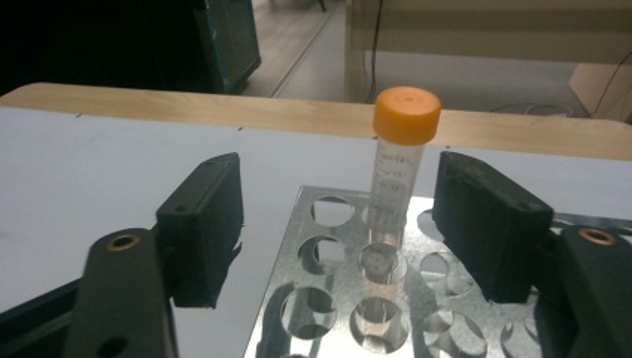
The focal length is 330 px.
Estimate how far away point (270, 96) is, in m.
1.814
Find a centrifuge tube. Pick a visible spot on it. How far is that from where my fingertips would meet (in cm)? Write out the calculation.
Where the fingertips would meet: at (341, 197), depth ≈ 11.2 cm
Centrifuge tube: at (407, 105), depth ≈ 10.2 cm
Ahead = object depth − fingertip depth = 10.2 − 11.2 = -1.0 cm
Right of the fingertips ≈ 2.0 cm
Down from the fingertips ≈ -3.0 cm
Total distance = √(ahead² + right² + down²) = √((-1.0)² + 2.0² + (-3.0)²) = 3.7 cm
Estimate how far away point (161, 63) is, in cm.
126.8
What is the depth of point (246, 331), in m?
0.178
